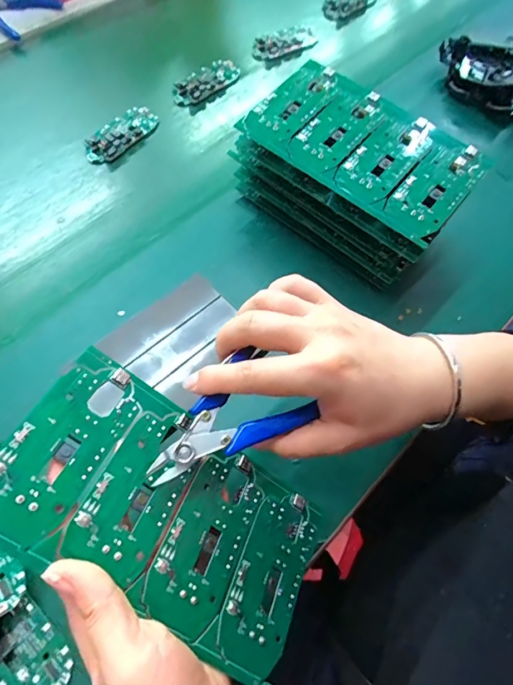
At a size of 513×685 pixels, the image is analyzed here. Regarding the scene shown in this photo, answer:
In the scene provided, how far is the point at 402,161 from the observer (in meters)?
0.341

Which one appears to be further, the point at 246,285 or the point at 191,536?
the point at 246,285

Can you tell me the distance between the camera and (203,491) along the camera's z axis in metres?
0.251

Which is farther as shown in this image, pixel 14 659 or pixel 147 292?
pixel 147 292

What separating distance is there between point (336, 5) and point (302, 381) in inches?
24.37

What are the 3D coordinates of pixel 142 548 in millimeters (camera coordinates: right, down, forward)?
(-60, 109, 220)

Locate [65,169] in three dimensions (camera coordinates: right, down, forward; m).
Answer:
(-0.210, -0.191, 0.460)

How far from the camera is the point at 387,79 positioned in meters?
0.578

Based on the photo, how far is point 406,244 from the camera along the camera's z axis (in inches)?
12.89

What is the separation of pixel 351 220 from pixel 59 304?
0.280 m

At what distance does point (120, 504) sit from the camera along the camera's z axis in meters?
0.223

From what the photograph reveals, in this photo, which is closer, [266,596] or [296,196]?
[266,596]

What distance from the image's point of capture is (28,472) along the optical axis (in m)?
0.206

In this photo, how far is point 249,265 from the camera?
17.35 inches

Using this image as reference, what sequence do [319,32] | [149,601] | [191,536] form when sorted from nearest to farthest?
[149,601]
[191,536]
[319,32]

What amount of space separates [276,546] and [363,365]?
132mm

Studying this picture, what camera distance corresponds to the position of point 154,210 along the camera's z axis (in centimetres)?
44.2

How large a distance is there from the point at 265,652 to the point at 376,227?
0.298 m

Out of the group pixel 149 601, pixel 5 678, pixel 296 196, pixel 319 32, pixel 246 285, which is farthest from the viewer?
pixel 319 32

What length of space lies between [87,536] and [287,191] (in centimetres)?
31.2

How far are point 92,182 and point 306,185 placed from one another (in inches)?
9.75

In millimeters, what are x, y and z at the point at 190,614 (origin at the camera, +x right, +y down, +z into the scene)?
(-35, 142, 219)

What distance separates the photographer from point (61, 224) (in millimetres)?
430
